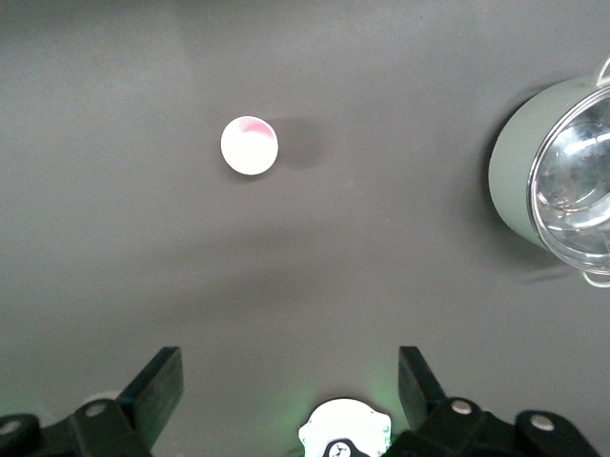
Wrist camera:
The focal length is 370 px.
<question>What's the depth to the point at (x=498, y=99)?</question>
<answer>54.3 cm</answer>
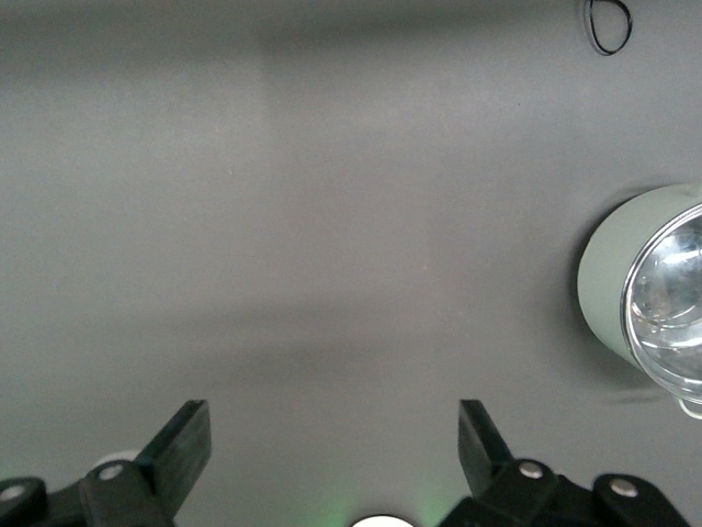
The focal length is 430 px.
<question>What's the depth to the point at (x=211, y=404)?</question>
<answer>68.1 cm</answer>
